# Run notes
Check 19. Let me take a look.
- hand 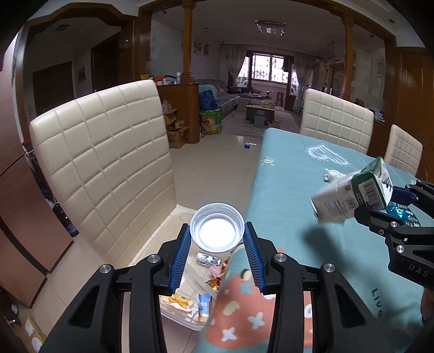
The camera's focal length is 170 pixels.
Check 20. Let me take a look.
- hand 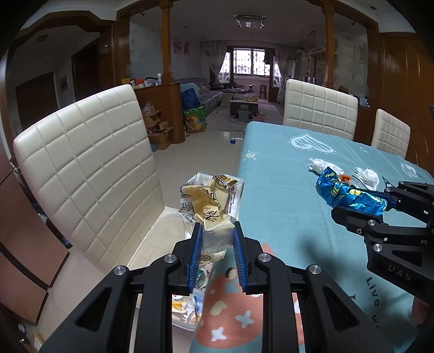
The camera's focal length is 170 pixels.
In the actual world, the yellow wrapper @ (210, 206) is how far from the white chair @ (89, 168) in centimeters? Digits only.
36.2
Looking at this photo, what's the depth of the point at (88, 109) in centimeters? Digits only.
28.6
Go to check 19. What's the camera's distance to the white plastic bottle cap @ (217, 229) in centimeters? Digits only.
13.0
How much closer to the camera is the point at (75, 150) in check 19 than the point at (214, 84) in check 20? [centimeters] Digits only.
470.3
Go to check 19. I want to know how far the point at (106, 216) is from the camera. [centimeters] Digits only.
35.0
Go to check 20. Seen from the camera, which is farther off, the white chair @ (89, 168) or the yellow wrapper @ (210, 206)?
white chair
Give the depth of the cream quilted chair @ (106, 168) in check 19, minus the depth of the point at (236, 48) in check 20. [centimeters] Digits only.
-385.9
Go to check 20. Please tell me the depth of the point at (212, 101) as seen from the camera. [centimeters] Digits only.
346.9
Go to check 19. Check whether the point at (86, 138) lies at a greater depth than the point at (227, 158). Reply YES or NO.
NO
